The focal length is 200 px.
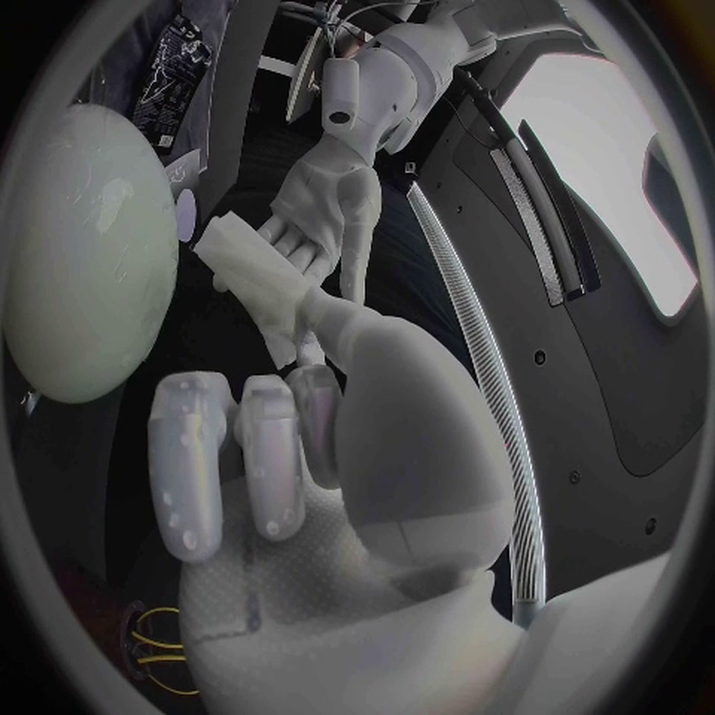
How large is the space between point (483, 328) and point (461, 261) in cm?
61.0

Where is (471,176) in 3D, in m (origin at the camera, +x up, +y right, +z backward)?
(1.499, 1.235, -1.537)

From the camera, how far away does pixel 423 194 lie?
87.74 inches

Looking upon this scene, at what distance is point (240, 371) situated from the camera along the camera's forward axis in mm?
617

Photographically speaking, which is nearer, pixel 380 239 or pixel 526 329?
pixel 526 329

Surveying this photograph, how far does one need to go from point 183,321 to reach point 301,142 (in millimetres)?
2301

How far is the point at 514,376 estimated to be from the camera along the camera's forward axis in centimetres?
110.5

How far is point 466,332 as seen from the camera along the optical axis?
1.478 meters

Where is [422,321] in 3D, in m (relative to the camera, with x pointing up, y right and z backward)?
(0.199, 0.482, -1.321)

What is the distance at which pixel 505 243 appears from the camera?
48.23 inches

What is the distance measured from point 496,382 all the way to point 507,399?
0.129m

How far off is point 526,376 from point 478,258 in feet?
2.944

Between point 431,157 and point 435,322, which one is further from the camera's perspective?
point 431,157

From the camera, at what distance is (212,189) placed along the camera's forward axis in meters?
0.375

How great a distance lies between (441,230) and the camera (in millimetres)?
1871

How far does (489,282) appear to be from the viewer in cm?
135.6

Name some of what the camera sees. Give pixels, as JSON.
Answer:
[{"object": "mask", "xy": [256, 276]}]

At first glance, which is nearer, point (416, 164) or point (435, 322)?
point (435, 322)
